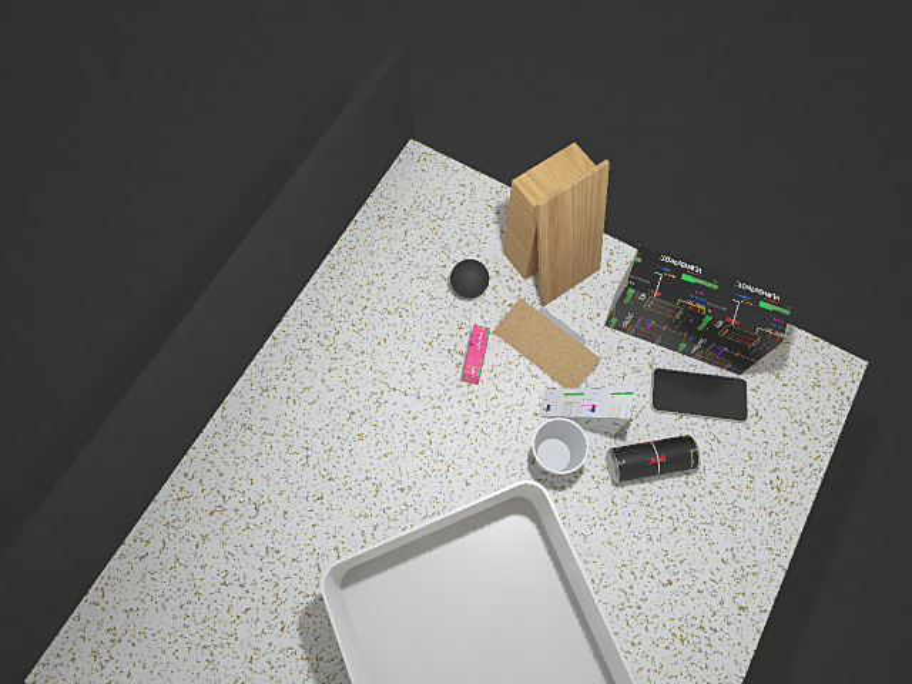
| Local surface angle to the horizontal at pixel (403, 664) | 0 degrees |
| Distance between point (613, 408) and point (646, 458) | 98mm |
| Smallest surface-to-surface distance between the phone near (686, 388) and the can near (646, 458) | 41mm |
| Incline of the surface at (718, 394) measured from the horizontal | 0 degrees |
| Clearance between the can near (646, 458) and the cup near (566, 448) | 45mm |
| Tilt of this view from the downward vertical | 20 degrees |
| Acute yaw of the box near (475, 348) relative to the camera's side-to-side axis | 78 degrees |
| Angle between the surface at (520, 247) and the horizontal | 90 degrees |
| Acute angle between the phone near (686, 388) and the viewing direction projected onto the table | 82 degrees |
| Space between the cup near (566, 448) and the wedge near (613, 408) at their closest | 21mm |
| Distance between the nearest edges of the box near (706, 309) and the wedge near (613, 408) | 130mm |
